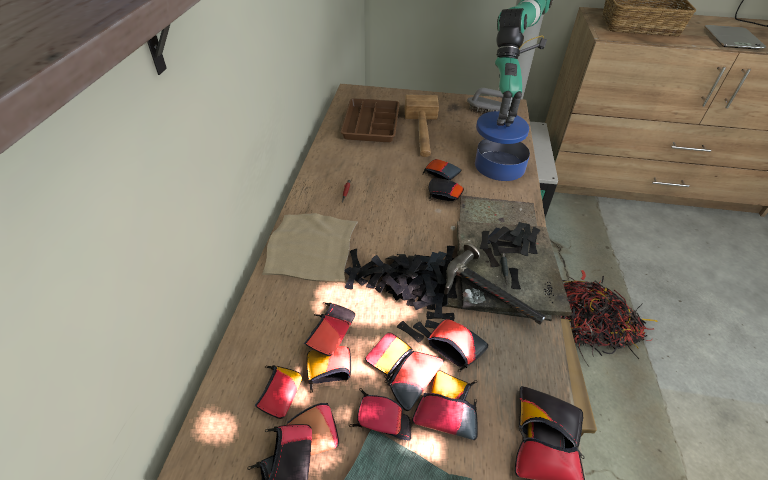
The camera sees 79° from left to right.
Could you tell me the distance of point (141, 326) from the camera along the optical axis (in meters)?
0.736

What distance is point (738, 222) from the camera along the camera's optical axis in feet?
7.588

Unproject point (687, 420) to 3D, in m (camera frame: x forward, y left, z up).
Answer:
(1.576, -1.032, -0.614)

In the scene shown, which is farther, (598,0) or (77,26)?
(598,0)

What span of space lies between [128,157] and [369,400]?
575 mm

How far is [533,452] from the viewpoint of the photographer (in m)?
0.789

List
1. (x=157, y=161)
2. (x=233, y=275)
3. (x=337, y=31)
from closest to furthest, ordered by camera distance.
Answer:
(x=157, y=161)
(x=233, y=275)
(x=337, y=31)

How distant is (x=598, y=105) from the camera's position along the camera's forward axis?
2.050 metres

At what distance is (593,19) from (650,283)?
46.75 inches

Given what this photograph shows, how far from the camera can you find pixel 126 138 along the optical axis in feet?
2.128

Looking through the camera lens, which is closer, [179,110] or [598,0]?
[179,110]

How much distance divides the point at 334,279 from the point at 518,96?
739mm

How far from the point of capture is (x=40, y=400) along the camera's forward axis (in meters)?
0.550

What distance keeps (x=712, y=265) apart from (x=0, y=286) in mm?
2485

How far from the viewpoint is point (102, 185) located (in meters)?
0.612

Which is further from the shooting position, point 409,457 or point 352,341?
point 352,341

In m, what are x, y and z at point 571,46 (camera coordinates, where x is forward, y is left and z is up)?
(2.222, -0.899, 0.928)

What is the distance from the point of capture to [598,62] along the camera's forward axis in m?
1.923

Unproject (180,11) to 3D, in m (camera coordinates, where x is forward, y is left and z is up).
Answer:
(0.358, 0.157, 0.177)

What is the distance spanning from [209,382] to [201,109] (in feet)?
1.705

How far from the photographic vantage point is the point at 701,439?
153.1 cm

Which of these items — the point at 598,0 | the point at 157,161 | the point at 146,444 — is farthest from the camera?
the point at 598,0

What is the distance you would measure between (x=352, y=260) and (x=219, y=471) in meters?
0.528
